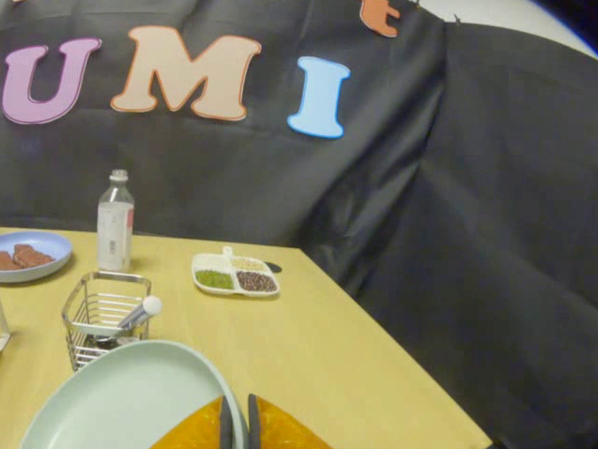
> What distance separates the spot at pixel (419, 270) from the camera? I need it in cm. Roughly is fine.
94cm
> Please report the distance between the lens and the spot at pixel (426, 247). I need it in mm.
943mm
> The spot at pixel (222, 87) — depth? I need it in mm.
725mm
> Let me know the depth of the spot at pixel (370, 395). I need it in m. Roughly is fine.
0.34m
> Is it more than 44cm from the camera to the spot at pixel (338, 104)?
yep
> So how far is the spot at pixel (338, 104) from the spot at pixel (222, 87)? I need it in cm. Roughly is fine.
34cm
